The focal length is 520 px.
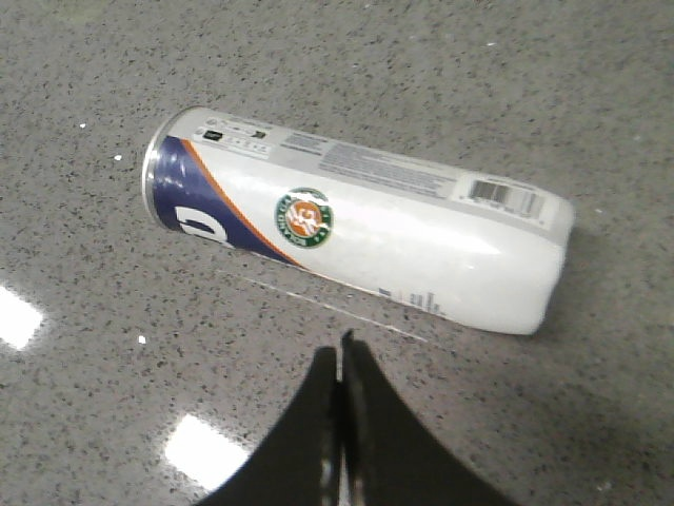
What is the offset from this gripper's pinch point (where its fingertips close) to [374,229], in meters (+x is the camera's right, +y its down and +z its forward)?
(0.015, -0.037, 0.110)

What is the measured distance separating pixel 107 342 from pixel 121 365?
18mm

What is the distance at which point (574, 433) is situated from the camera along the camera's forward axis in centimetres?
25.5

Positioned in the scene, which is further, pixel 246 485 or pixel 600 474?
pixel 600 474

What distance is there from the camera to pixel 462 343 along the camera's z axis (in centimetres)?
28.0

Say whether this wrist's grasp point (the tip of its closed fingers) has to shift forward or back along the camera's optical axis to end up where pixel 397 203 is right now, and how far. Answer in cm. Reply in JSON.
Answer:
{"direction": "forward", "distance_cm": 10.9}

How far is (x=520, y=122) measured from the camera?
1.069 ft

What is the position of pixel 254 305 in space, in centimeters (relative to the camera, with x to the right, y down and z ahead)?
(-4.7, 3.8, 30.9)

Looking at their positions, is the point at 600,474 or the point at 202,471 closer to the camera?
the point at 600,474

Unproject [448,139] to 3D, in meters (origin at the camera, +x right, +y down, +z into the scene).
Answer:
(0.073, -0.064, 0.330)

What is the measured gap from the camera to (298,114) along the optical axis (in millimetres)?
357

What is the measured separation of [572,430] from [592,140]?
16.7cm

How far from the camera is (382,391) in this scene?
9.1 centimetres

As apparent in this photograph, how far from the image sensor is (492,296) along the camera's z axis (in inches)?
8.58

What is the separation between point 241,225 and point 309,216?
0.038m

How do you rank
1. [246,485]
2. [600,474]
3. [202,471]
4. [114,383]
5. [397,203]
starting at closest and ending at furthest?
[246,485] < [397,203] < [600,474] < [202,471] < [114,383]

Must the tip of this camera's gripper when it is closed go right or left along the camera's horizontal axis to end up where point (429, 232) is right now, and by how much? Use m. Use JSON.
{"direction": "right", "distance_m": 0.038}

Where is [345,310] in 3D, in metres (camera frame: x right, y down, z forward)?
(0.007, 0.040, 0.298)

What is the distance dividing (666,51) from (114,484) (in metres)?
0.414

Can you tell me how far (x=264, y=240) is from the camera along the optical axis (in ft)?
0.827

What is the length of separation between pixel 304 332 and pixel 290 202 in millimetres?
92

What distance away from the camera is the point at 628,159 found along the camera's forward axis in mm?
304

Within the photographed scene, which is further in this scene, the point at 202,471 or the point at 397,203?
the point at 202,471

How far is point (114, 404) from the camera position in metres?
0.301

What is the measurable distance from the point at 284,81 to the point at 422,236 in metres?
0.200

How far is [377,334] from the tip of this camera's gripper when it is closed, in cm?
17.6

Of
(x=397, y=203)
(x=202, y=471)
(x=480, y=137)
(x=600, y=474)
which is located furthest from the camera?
(x=480, y=137)
